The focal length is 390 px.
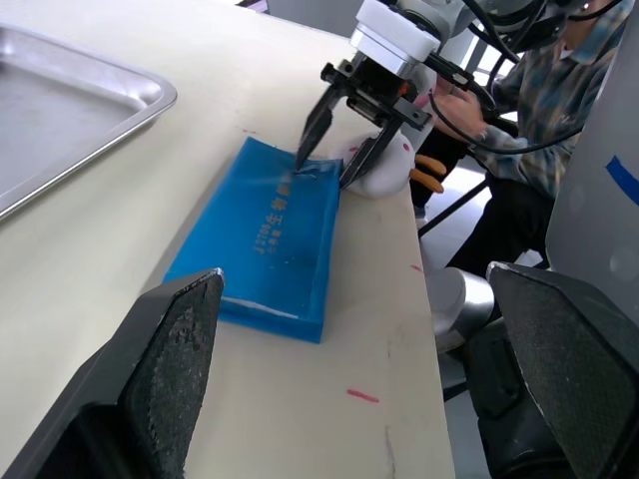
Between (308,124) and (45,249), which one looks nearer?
(45,249)

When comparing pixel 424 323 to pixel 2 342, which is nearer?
pixel 2 342

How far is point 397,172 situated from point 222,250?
0.156 metres

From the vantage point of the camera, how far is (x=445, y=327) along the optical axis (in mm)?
412

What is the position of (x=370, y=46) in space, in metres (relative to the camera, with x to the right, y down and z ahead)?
(0.031, -0.121, 0.244)

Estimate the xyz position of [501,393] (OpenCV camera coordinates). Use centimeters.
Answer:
(15.1, 12.9, 32.5)

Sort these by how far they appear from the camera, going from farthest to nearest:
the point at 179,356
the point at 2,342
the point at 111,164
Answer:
the point at 111,164, the point at 2,342, the point at 179,356

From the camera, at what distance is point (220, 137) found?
1.126ft

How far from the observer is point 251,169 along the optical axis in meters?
0.290

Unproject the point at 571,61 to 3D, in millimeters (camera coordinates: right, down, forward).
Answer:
(574, -408, 890)

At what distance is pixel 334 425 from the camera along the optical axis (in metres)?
0.180

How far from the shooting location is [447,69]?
25.9 cm

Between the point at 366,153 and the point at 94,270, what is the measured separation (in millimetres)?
196

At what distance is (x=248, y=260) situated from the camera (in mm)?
221

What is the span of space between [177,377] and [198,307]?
1.7 cm

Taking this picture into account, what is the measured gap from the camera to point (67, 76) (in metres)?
0.354

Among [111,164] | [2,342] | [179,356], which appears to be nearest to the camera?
[179,356]

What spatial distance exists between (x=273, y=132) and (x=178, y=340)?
0.322 metres

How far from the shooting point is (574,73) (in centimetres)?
88.4

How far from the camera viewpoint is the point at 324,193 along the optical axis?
288mm

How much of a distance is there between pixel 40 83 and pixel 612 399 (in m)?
0.443

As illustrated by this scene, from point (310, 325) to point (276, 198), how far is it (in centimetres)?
10.5

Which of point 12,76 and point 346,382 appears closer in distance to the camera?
point 346,382
